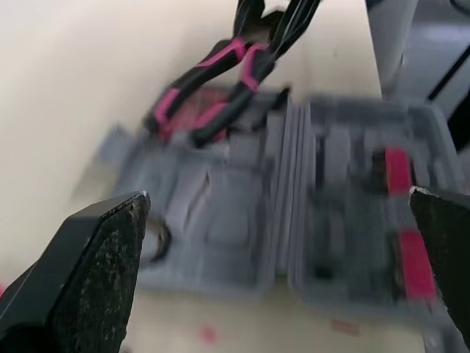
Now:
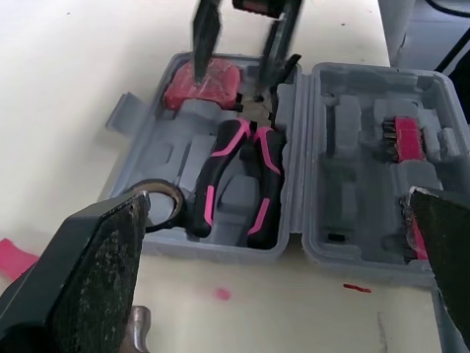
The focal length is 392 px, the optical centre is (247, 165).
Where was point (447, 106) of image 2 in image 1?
[438, 138]
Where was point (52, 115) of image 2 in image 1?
[42, 146]
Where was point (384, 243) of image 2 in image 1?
[372, 281]
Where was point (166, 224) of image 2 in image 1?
[151, 259]
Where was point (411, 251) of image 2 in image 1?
[399, 290]
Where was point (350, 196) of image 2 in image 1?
[338, 231]
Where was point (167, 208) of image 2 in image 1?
[153, 246]
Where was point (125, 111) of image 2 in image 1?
[114, 142]
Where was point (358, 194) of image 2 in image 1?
[347, 229]
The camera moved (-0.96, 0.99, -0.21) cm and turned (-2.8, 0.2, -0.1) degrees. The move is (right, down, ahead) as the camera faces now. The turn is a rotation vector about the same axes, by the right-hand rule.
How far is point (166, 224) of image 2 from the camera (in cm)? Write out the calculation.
In image 1: (151, 259)
Lens distortion: small
Without the rotation = (151, 259) rotated by (2.8, -0.2, 0.1) degrees = (150, 239)
Disparity in x = 150 - 166 = -16 px
Pixels from centre = 150 - 247 = -97 px
Depth = (focal length × move right - pixels from centre × move ahead) / disparity = (392 × (-0.96) - (-97) × (-0.21)) / (-16) = (-376.32 - 20.37) / (-16) = -396.69 / (-16) = 24.8 cm
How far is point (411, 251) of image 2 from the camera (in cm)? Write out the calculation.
In image 1: (399, 290)
Lens distortion: small
Without the rotation = (399, 290) rotated by (2.8, -0.2, 0.1) degrees = (395, 269)
Disparity in y = 269 - 251 = 18 px
Pixels from centre = 269 - 165 = 104 px
Depth = (focal length × move down - pixels from centre × move ahead) / disparity = (392 × 0.99 - 104 × (-0.21)) / 18 = (388.08 - (-21.84)) / 18 = 409.92 / 18 = 22.8 cm
